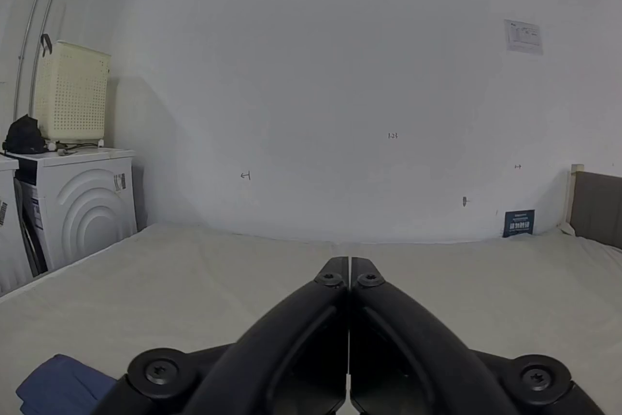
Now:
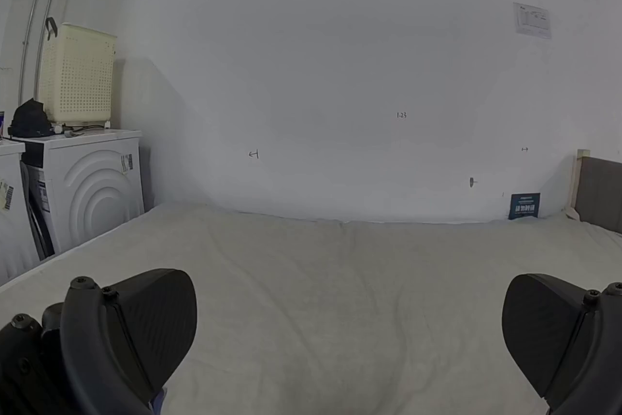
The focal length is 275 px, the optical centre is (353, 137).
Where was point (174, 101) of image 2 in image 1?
[167, 121]
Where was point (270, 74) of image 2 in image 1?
[261, 96]
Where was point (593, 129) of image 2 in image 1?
[586, 142]
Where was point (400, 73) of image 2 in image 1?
[390, 93]
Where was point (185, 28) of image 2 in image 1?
[178, 49]
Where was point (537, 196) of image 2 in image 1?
[531, 213]
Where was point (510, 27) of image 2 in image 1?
[500, 44]
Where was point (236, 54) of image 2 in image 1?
[228, 76]
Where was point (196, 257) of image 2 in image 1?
[186, 279]
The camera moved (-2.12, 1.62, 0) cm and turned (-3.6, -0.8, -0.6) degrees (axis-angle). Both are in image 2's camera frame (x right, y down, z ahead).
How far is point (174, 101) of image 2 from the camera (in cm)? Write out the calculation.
Match in image 1: (167, 121)
Lens distortion: too large to triangulate
Depth by eye ≈ 117.8 cm
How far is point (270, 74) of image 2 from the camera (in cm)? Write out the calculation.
Match in image 1: (261, 96)
Lens distortion: small
With the camera's turn undone = (261, 96) rotated by (3.6, 0.8, 0.6) degrees = (265, 77)
Parallax in x = 265 − 270 = -5 px, too small to triangulate
Depth by eye ≈ 115.3 cm
